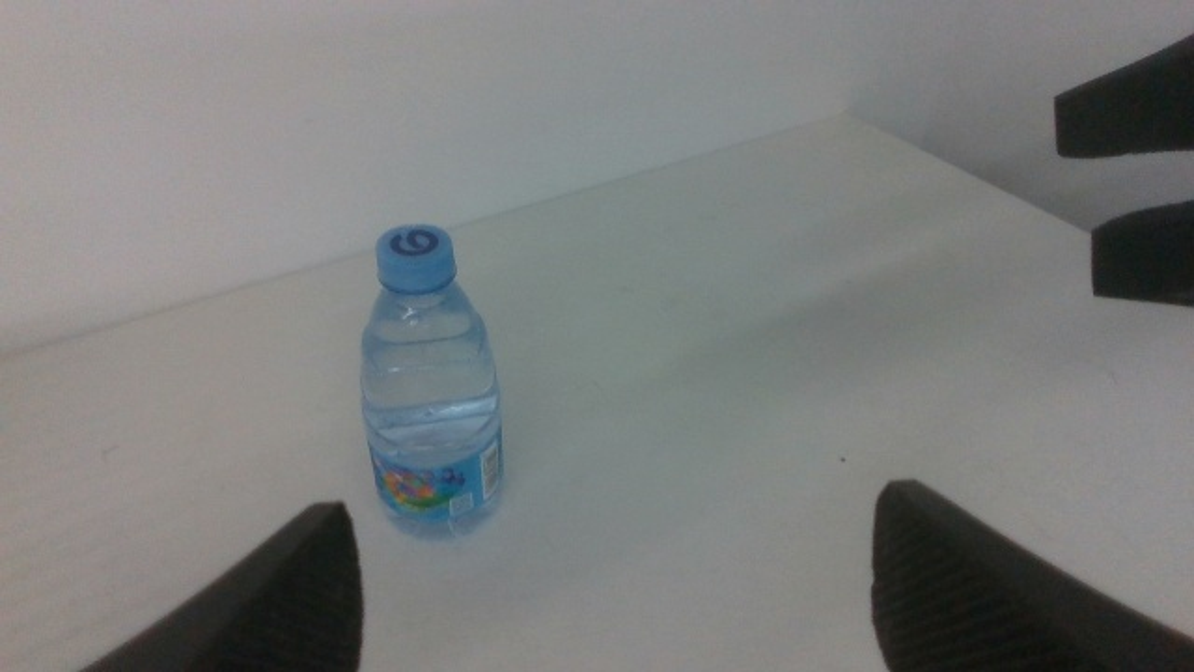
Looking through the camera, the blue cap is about thirty-five centimetres away.
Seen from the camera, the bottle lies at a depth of thirty-seven centimetres.
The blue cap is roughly three centimetres across.
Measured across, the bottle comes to six centimetres.
